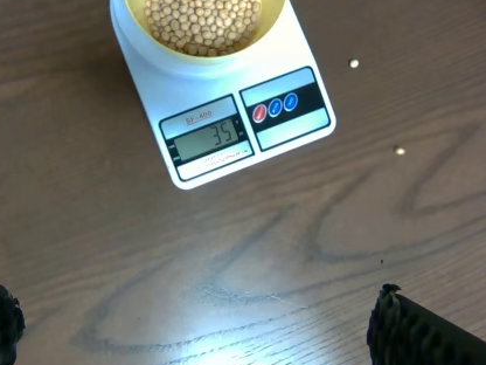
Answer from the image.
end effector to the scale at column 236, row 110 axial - 24 centimeters
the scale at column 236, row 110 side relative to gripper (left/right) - Right
